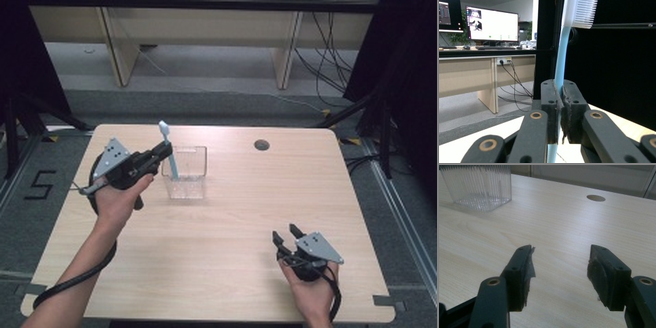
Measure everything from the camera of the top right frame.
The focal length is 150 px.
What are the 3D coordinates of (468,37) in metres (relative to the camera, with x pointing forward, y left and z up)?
(1.566, 0.852, 0.479)

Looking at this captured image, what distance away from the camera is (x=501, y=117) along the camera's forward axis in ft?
5.431

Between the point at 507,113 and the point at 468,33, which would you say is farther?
the point at 507,113

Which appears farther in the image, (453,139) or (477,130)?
(477,130)

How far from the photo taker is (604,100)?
1217 millimetres

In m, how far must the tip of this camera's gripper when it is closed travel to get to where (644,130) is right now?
0.506

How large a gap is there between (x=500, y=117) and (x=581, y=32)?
1231 millimetres

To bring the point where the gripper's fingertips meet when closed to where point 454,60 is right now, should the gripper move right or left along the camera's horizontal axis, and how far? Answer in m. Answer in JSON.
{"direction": "left", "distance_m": 0.825}

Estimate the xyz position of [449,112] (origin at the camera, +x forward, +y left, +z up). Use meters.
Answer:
(1.689, 1.145, -0.361)

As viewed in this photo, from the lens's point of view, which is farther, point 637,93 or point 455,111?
point 455,111

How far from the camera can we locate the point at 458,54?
0.892 m

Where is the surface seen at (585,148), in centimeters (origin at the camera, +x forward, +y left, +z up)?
(7.6, -2.0, -3.5)

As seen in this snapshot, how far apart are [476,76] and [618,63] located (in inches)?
50.43

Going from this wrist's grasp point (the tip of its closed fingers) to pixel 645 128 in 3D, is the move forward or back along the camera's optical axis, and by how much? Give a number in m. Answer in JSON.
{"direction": "forward", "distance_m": 0.378}

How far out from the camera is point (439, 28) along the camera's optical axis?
1.483 meters

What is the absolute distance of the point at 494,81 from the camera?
1.578m

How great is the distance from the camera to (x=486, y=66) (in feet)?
4.835

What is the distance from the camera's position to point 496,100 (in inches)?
65.70

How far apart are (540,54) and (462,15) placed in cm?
102.6

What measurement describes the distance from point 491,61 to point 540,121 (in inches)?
60.90

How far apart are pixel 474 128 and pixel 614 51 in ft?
4.769

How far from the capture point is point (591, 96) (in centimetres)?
129.9

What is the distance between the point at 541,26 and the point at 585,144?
1.329m

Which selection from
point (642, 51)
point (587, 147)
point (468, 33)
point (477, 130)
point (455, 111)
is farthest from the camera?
point (455, 111)

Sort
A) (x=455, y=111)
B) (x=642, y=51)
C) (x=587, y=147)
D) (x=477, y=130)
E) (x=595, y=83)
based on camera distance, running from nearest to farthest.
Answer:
(x=587, y=147)
(x=642, y=51)
(x=595, y=83)
(x=477, y=130)
(x=455, y=111)

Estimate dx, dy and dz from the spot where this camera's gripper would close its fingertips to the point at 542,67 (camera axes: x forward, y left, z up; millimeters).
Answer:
(1340, 59, 144)

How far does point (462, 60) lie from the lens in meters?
1.319
